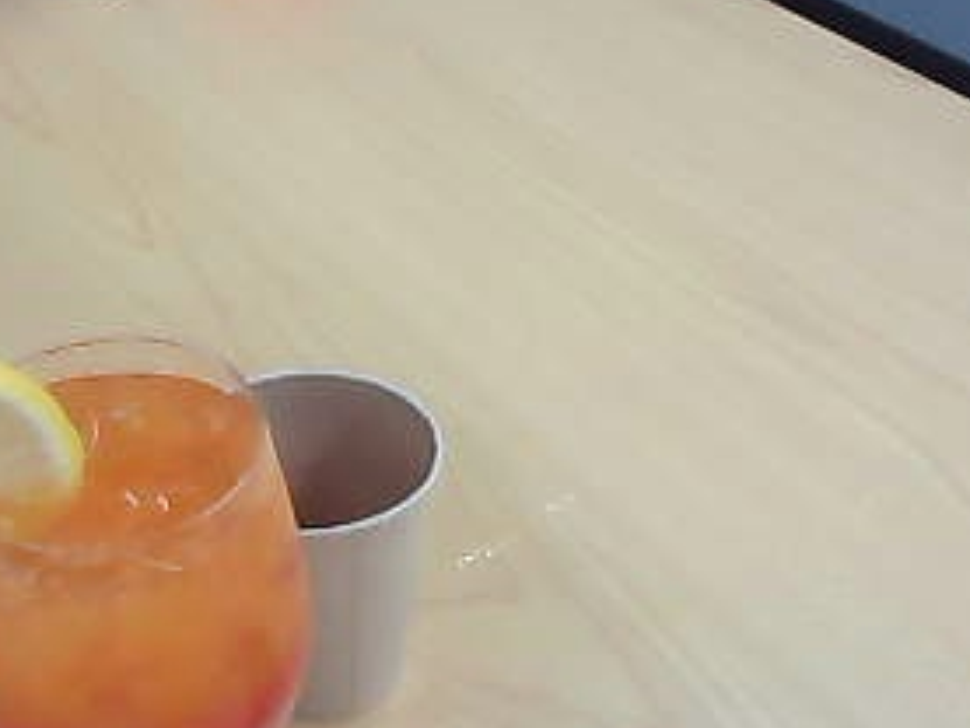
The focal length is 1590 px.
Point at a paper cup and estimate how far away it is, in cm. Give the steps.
Location: (358, 442)
Endpoints: (341, 373), (386, 696)
Size in the image = √((386 − 341)² + (696 − 373)²) = 326 px
Actual size ≈ 10.4 cm
Distance from the camera = focal length × actual size / size in the image = 1590 × 10.4 / 326 = 50.7 cm
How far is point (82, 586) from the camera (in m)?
0.295
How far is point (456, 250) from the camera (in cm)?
70.2
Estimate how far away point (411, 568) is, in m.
0.473
